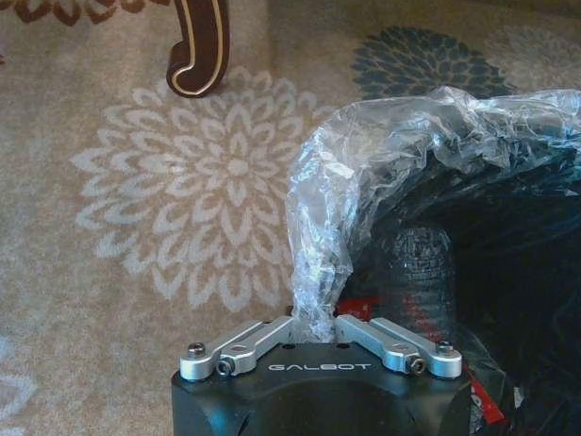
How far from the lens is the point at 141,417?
39.0 centimetres

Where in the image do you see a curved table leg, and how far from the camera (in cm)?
[197, 45], 55.0 cm

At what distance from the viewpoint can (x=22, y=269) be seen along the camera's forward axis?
0.440 metres

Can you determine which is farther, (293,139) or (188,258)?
(293,139)

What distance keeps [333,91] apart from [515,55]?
51.6 centimetres

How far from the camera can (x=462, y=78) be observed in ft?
2.648

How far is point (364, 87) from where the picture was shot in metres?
0.730

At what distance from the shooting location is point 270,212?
0.551 metres

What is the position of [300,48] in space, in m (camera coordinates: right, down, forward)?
(0.020, -0.338, 0.749)

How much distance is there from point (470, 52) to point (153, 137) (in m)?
0.735

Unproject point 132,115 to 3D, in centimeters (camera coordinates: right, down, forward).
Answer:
(-24.9, -16.1, 58.7)

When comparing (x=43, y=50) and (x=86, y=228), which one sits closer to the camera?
(x=86, y=228)

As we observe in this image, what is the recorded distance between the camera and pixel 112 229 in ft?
1.600

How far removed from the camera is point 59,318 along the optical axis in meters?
0.422

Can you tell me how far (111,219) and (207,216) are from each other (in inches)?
4.98

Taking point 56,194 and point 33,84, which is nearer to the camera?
point 56,194

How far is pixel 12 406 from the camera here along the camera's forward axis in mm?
373

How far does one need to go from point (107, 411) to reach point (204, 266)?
0.193m
